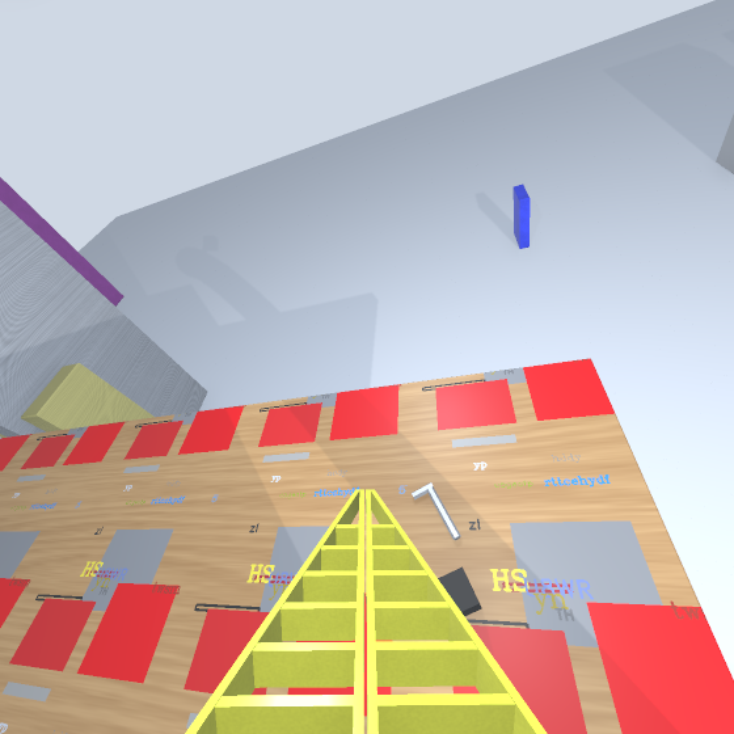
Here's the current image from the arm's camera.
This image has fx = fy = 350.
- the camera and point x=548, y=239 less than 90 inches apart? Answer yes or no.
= yes
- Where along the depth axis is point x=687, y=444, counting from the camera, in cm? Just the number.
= 97.2
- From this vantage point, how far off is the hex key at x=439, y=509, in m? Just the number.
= 0.405
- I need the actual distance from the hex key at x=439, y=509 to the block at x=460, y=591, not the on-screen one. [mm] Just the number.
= 89
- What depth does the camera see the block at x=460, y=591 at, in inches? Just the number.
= 12.9
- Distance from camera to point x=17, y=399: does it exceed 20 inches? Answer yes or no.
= yes
